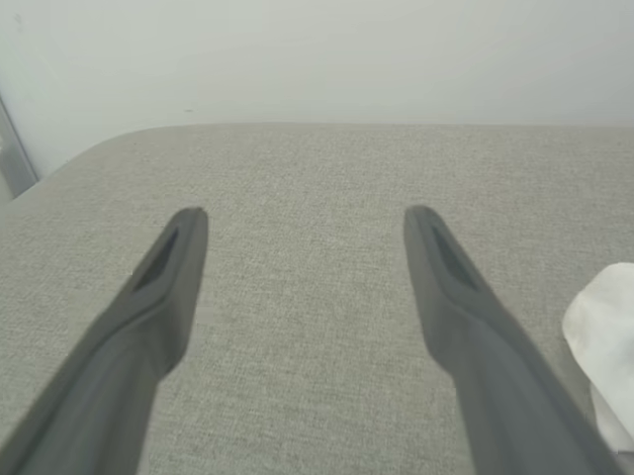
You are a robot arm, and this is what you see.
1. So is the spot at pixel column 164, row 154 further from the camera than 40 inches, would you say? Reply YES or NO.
NO
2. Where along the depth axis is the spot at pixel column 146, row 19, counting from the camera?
25.2 inches
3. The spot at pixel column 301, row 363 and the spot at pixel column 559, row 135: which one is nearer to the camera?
The spot at pixel column 301, row 363
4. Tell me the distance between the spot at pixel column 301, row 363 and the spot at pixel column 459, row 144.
9.6 inches
